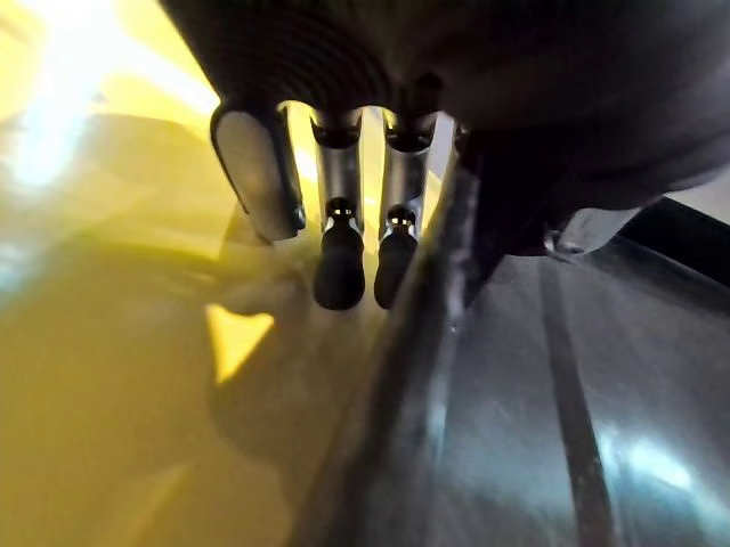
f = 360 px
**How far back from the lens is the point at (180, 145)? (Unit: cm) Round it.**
15

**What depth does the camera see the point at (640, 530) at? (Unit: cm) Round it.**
12

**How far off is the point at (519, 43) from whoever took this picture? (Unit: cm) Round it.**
4

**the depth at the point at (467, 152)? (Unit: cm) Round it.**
7

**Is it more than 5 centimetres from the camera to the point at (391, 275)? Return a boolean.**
True

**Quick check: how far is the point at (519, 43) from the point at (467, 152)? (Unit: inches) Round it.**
1

